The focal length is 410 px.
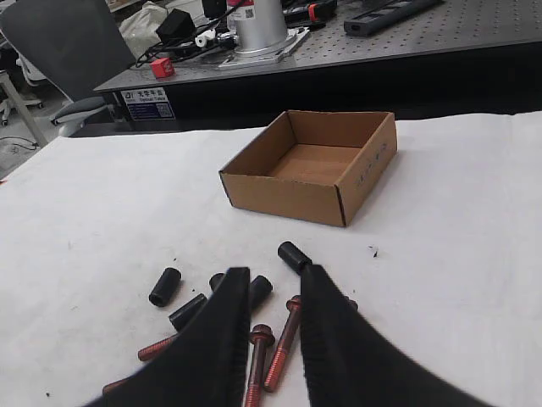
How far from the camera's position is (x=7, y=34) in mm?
1361

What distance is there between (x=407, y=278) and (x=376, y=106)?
0.364 meters

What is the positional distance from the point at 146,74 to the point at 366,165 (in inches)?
24.97

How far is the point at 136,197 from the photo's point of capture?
1.815ft

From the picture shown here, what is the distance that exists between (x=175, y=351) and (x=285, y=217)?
0.353 m

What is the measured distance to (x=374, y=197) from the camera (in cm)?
42.1

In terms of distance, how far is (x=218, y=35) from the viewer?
2.776 ft

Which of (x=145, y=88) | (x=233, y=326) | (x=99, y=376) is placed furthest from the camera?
(x=145, y=88)

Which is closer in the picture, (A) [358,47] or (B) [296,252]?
(B) [296,252]

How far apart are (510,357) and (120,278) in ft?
1.114

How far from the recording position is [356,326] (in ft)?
0.296

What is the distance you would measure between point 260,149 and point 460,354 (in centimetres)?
31.4

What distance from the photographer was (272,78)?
27.48 inches

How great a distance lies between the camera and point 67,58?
59.12 inches

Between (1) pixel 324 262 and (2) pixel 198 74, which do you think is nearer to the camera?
(1) pixel 324 262

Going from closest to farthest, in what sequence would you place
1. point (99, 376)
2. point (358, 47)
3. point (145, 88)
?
point (99, 376), point (358, 47), point (145, 88)

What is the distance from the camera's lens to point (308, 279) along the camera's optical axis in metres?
0.117

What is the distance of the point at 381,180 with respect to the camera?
44.3 centimetres

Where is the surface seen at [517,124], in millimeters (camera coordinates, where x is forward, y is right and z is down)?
(455, 265, -67)

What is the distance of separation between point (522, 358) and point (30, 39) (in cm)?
162.9

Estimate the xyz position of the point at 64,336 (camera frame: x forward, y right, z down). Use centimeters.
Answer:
(37.1, -18.6, 13.3)

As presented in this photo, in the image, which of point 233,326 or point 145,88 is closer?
point 233,326

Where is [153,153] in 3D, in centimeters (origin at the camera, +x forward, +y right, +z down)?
(66.4, -19.2, -5.1)
